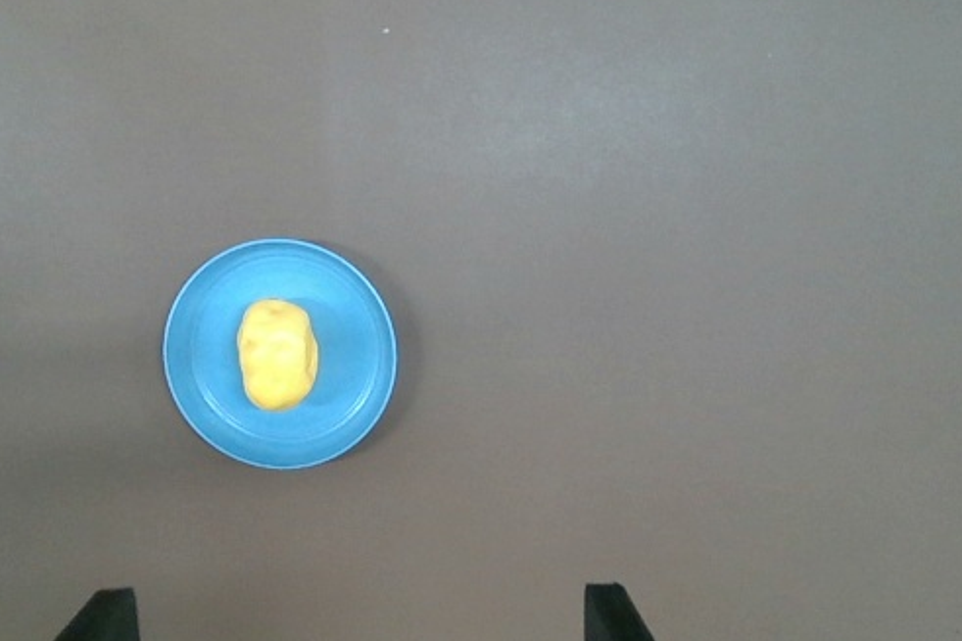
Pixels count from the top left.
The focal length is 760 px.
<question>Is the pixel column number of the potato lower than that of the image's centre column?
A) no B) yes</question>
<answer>B</answer>
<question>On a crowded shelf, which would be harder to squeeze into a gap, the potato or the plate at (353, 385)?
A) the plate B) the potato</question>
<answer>A</answer>
